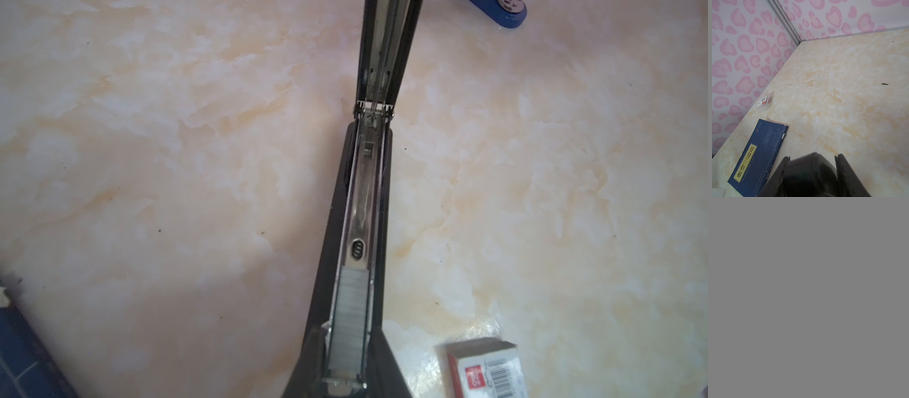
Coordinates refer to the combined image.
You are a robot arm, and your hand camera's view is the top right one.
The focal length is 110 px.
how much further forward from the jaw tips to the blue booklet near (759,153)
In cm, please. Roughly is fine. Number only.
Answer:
16
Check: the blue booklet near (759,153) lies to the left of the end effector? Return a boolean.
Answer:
true
